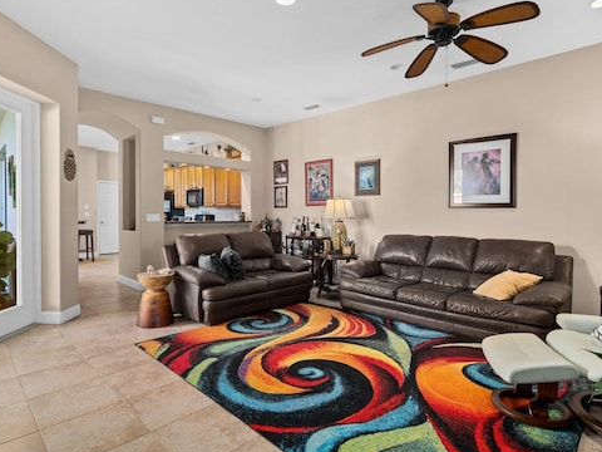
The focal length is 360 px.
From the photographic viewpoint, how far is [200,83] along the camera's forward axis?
4603mm

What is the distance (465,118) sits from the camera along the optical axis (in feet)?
14.6

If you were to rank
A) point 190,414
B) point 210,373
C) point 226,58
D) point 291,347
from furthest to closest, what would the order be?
point 226,58 → point 291,347 → point 210,373 → point 190,414

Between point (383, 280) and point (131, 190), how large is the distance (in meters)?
4.42

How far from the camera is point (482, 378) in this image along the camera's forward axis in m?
2.60

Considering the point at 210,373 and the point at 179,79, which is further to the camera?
the point at 179,79

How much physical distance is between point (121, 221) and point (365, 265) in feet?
13.8

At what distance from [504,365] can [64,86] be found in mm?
4682

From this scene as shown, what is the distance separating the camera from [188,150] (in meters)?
8.74

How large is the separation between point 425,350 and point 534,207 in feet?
7.00

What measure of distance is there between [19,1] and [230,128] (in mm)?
3701

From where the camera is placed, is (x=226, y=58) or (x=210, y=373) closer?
(x=210, y=373)

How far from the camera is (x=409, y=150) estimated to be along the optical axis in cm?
499

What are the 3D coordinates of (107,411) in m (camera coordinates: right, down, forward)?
(-1.17, 1.12, 2.18)

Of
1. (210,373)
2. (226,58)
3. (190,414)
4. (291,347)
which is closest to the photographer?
(190,414)

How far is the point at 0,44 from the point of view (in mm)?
3082

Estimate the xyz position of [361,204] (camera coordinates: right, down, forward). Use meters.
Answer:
(0.94, -0.33, 5.56)

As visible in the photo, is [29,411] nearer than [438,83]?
Yes

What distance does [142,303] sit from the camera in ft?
12.5

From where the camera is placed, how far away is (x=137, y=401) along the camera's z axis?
7.57ft

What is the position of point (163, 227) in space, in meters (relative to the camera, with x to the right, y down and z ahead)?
(-2.15, 0.03, 5.70)

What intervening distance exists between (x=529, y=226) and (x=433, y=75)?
2073 mm

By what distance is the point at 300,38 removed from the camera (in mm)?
3424
